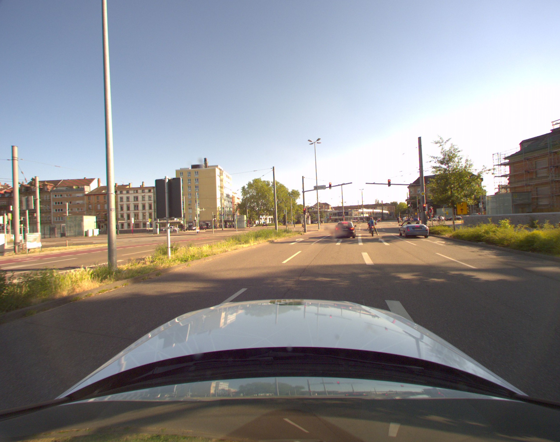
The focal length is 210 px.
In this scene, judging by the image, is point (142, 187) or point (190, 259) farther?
point (142, 187)

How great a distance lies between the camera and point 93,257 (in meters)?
10.9

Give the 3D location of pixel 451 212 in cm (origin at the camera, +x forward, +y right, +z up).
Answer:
(1588, 1267, 56)

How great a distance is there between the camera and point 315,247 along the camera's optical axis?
1166 cm

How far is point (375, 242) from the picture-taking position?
531 inches

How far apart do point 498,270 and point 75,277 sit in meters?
10.8

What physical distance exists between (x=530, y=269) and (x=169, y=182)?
1233cm

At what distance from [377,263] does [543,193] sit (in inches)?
1750

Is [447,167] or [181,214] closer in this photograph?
[181,214]

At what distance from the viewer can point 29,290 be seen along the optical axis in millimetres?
4043

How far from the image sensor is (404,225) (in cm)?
1858

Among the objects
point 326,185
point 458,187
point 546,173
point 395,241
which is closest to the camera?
point 395,241

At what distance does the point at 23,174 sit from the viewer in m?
15.9

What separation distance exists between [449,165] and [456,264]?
42.4 feet

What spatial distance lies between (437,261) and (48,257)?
18.4 m

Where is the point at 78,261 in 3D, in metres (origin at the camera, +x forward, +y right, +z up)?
(9.60, -9.41, -1.90)

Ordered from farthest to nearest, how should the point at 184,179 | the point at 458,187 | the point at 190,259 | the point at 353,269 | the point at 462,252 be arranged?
1. the point at 184,179
2. the point at 458,187
3. the point at 462,252
4. the point at 190,259
5. the point at 353,269

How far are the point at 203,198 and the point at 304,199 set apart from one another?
6155 cm

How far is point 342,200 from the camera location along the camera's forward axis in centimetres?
7276

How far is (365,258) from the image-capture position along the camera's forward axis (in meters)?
8.29

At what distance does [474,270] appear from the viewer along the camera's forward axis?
6112 millimetres

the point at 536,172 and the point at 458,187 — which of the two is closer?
the point at 458,187

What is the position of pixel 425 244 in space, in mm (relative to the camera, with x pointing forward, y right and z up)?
(12004, 8096, -1419)
